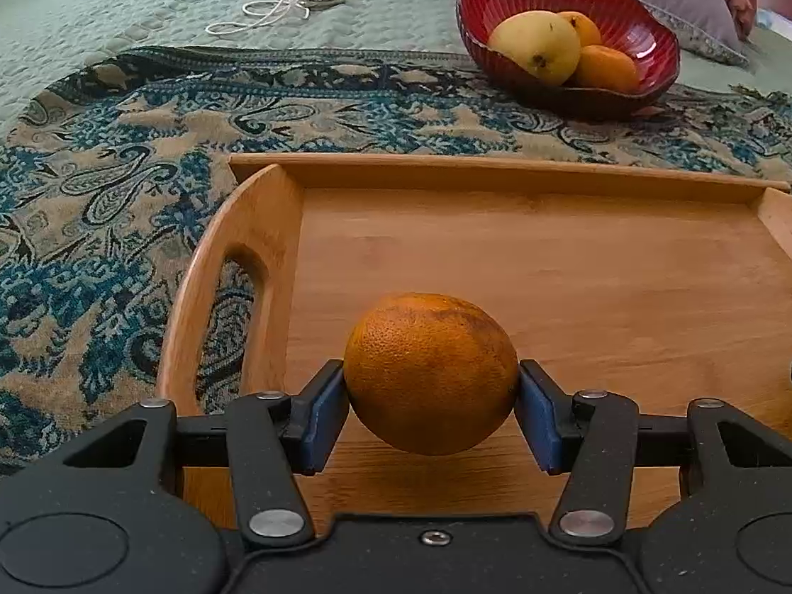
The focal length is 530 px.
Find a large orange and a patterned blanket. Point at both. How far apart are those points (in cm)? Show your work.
Large orange: pixel (427, 363), depth ≈ 12.8 cm
Patterned blanket: pixel (30, 327), depth ≈ 19.1 cm
Offset in the image plane ≈ 18.6 cm
Depth offset = 19.1 - 12.8 = 6.3 cm
Straight-line distance = sqrt(offset in the image plane^2 + depth offset^2) = sqrt(18.6^2 + 6.3^2) = 19.6 cm
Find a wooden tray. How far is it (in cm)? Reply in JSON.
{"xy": [664, 289], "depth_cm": 25.0}
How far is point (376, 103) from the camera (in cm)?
38.8
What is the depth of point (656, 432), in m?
0.092
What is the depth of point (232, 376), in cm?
19.3
